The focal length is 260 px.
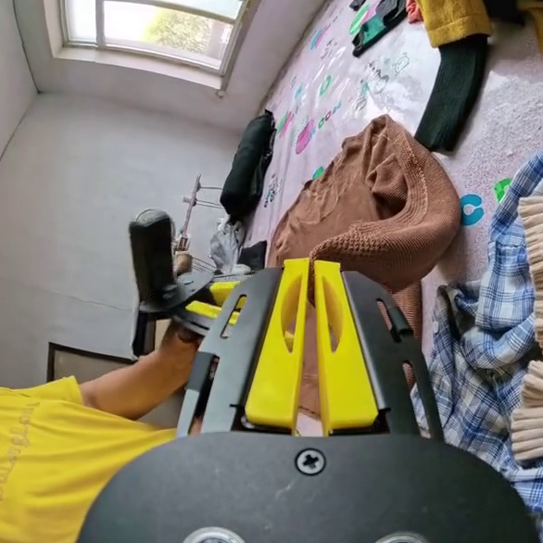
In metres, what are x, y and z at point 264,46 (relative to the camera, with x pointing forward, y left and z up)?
(1.902, 0.133, 2.119)

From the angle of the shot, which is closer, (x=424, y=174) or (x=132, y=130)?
(x=424, y=174)

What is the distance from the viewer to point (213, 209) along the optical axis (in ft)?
9.212

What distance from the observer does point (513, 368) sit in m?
0.177

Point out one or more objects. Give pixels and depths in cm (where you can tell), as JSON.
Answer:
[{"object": "brown long sleeve", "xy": [377, 195], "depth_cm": 47.4}, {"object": "brown cuff", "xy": [363, 251]}]

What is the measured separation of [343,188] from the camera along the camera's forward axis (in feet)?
2.075

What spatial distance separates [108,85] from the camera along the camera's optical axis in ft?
7.792

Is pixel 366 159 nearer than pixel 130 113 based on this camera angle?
Yes

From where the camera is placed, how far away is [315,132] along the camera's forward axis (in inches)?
37.11

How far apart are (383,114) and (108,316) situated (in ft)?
9.582

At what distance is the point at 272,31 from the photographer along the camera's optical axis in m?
1.723

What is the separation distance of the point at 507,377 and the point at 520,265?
0.391 ft

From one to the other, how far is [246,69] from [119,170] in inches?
71.51

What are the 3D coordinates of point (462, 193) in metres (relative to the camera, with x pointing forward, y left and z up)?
(0.316, -0.292, 0.120)

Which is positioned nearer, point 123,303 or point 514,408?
point 514,408

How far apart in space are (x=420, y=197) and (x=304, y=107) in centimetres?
108.2

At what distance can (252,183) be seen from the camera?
1578 millimetres

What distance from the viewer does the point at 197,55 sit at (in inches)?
89.83
